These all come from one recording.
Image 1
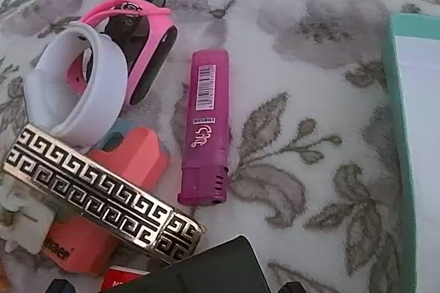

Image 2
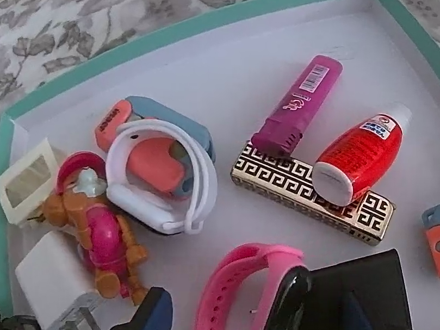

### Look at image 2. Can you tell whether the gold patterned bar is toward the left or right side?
right

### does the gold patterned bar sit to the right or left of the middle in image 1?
left

